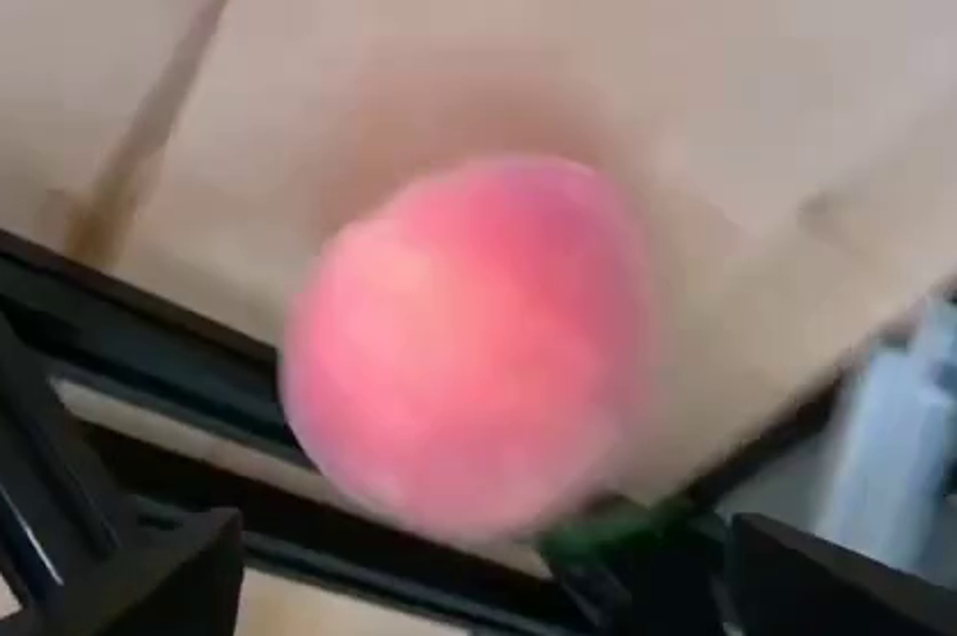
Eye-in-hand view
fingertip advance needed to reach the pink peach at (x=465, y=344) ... 0.035 meters
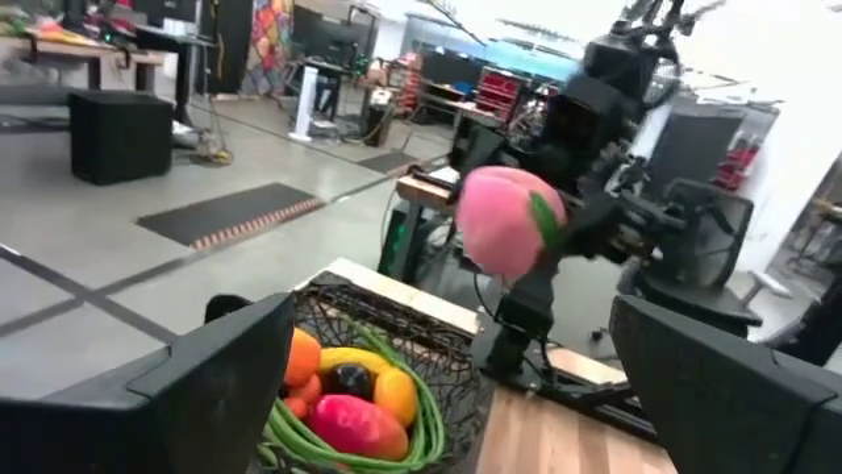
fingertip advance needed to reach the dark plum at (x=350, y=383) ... 0.323 meters
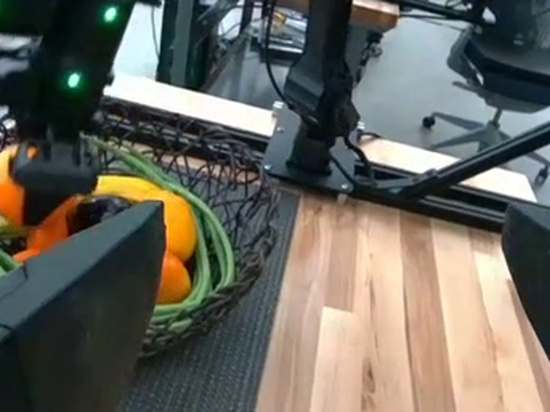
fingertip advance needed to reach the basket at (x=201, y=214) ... 0.380 meters
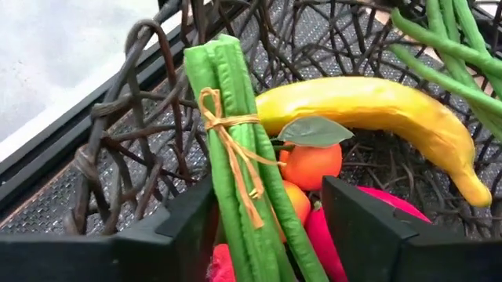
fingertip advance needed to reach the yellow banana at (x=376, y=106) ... 0.070 meters
